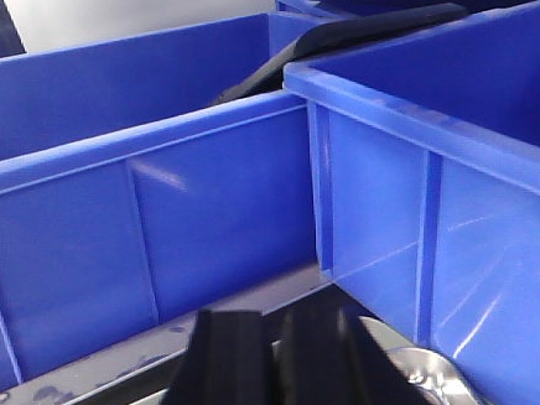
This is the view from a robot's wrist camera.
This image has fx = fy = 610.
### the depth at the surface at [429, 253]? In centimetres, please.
36.8

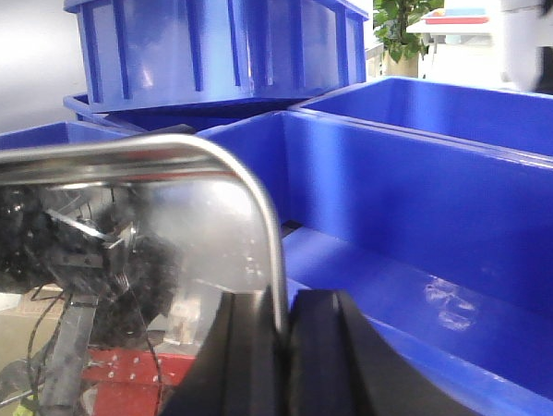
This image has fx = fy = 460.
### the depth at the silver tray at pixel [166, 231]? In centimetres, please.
16.4

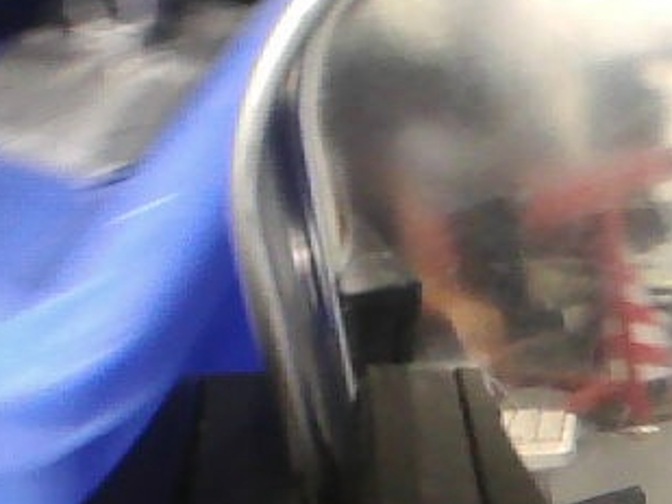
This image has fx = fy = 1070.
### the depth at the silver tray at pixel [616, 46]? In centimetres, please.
11.8

